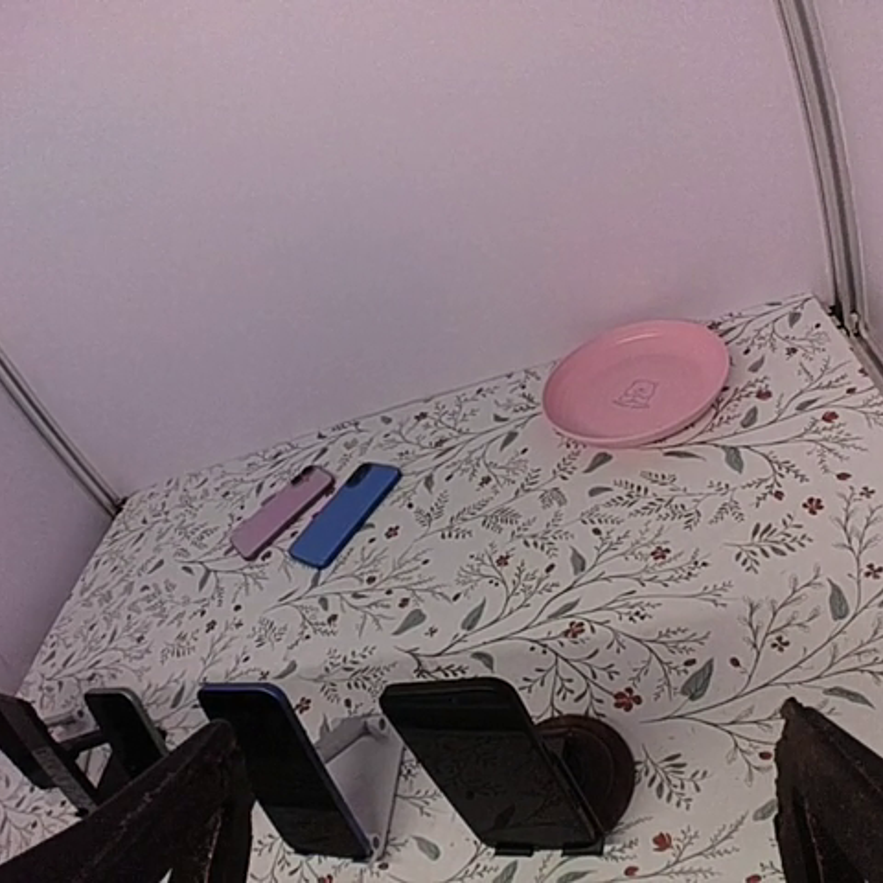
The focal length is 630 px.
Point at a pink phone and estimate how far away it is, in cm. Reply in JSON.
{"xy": [306, 488], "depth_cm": 73.8}
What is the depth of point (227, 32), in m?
0.53
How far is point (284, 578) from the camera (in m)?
0.63
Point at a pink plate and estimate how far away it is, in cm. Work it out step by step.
Pixel: (644, 378)
Edges: (547, 414), (727, 354)
Span in the image = sqrt((727 - 547)^2 + (414 - 354)^2) = 190 px
Actual span: about 19.3 cm
Depth = focal length * actual span / span in the image = 630 * 19.3 / 190 = 64.0 cm
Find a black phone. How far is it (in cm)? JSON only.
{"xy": [470, 731], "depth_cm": 27.2}
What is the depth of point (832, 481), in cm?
45.4
